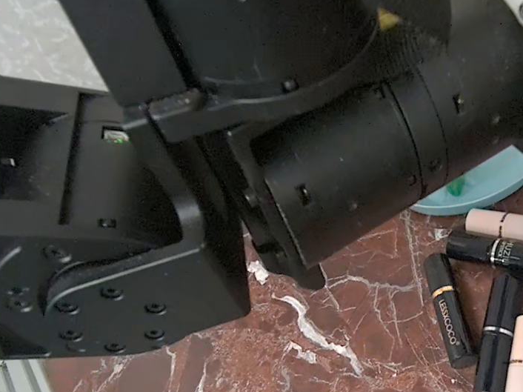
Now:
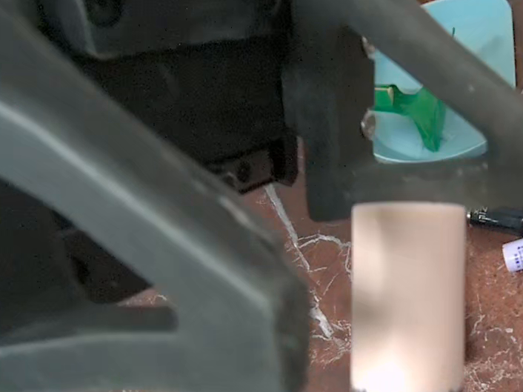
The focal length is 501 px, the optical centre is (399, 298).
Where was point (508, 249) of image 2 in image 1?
out of view
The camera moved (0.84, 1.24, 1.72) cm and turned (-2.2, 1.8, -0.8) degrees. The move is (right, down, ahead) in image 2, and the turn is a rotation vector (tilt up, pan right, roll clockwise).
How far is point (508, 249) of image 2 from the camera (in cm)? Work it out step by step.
Same point in image 1: out of view, so can't triangulate
Depth: about 29.8 cm
